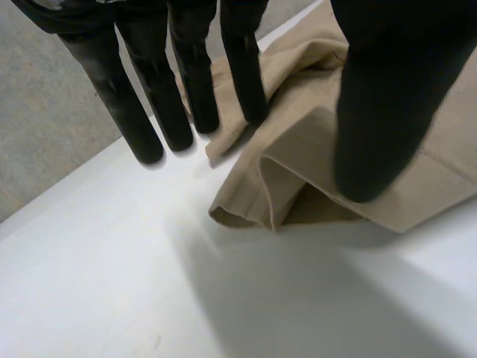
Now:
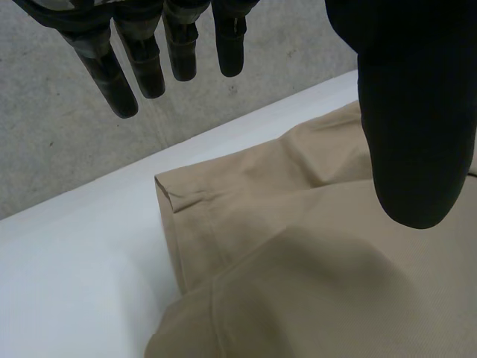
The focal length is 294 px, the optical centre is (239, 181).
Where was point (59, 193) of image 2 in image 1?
[114, 140]
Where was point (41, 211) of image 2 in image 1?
[104, 155]
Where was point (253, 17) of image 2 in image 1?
out of view
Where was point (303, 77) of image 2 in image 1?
out of view
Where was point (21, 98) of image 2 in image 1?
[60, 54]
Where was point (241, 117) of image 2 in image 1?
[269, 33]
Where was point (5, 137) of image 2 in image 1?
[56, 94]
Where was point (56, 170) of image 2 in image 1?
[106, 118]
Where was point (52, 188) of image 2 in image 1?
[107, 136]
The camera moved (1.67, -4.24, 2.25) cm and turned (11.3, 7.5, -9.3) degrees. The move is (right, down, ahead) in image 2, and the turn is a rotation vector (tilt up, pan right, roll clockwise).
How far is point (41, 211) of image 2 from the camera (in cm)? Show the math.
Same point in image 1: (104, 155)
Lens distortion: small
Without the rotation = (104, 155) rotated by (-11.3, -7.5, 9.3) degrees = (57, 187)
Parallax in y = 187 − 211 = -24 px
Pixels from centre = 187 − 181 = 6 px
Depth = (focal length × move down − pixels from centre × move ahead) ÷ parallax = (294 × (-4.24) − 6 × 2.25) ÷ (-24) = (-1246.56 − 13.5) ÷ (-24) = -1260.06 ÷ (-24) = 52.5 cm
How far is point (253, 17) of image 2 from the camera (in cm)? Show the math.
Same point in image 1: out of view, so can't triangulate
Depth by eye ≈ 72.7 cm
